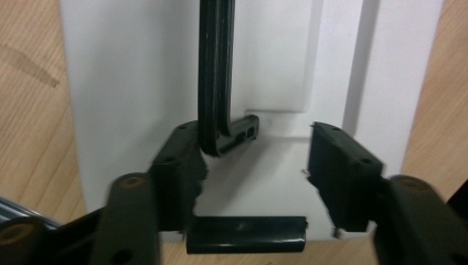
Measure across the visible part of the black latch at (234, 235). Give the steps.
Real size: about 6.5 cm
Edges: (188, 235), (305, 235)
Size in the image = 305 - 188 = 117 px
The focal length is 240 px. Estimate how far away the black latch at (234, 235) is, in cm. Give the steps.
Distance from the camera = focal length * real size / size in the image = 240 * 6.5 / 117 = 13.3 cm
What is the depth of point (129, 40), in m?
0.112
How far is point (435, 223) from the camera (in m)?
0.054
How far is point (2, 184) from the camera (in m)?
0.147
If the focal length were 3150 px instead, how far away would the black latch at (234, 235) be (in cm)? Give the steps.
Distance from the camera = focal length * real size / size in the image = 3150 * 6.5 / 117 = 175.0 cm
